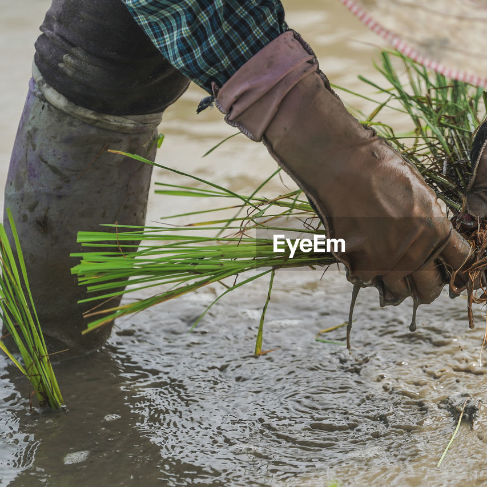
From where the picture was taken, the bundle of rice seedlings at pixel [258, 213] is about 99.9 cm away.
The depth of the brown rubber glove at pixel [346, 173] is 83.1 cm.
Side to side, the width of the rubber boot at pixel [73, 200] is about 13.7 cm.
